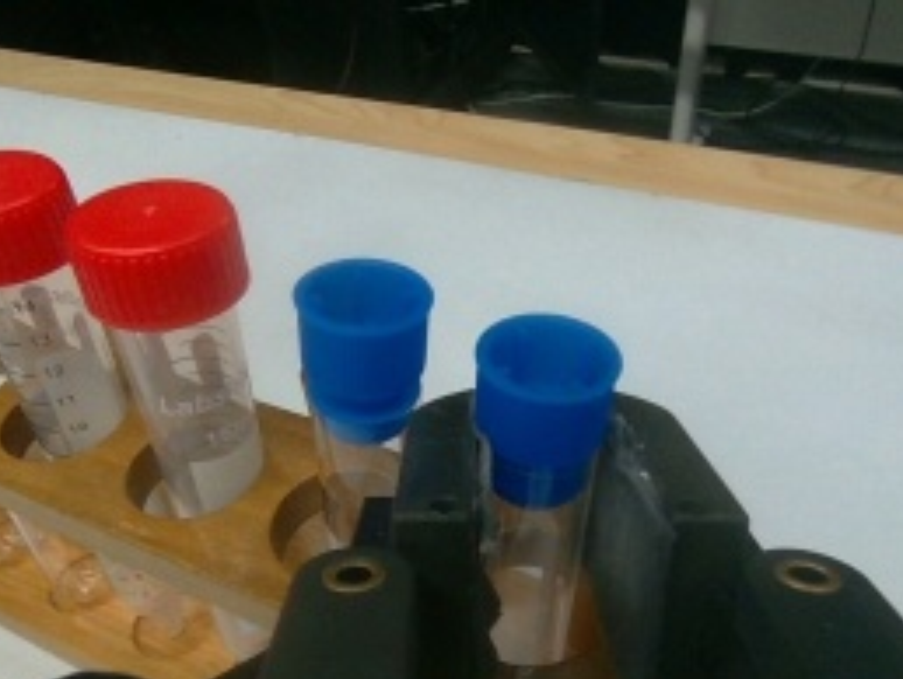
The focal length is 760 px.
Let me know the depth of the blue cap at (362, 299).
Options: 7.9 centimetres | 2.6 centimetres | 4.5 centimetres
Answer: 7.9 centimetres
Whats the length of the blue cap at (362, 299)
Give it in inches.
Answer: 0.8 inches
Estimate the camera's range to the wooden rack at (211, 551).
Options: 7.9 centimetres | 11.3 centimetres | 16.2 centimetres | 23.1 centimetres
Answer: 11.3 centimetres
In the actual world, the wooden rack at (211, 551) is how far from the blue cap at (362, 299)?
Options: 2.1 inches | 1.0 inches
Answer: 2.1 inches
